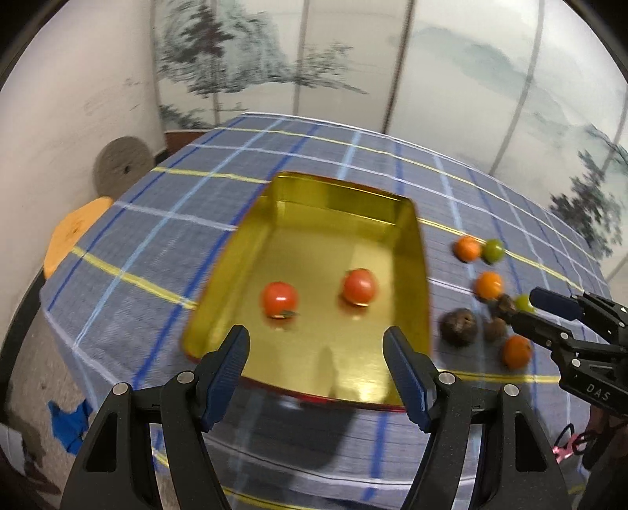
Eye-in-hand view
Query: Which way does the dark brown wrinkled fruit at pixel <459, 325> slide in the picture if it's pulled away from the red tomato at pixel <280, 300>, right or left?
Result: Right
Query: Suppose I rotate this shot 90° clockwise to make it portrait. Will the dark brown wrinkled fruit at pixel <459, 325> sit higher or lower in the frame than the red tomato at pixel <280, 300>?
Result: Lower
